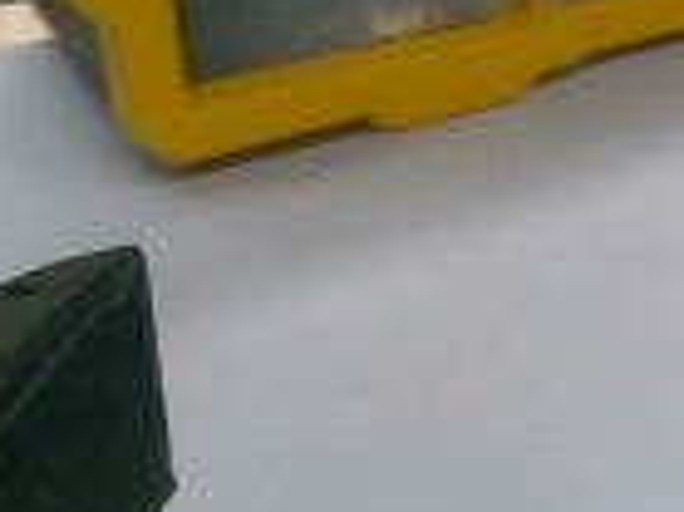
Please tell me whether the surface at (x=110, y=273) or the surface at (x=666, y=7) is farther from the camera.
the surface at (x=666, y=7)
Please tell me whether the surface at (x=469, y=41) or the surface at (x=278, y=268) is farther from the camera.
the surface at (x=469, y=41)
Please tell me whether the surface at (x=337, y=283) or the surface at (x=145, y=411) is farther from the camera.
the surface at (x=337, y=283)
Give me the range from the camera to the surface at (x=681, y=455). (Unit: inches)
8.4 inches
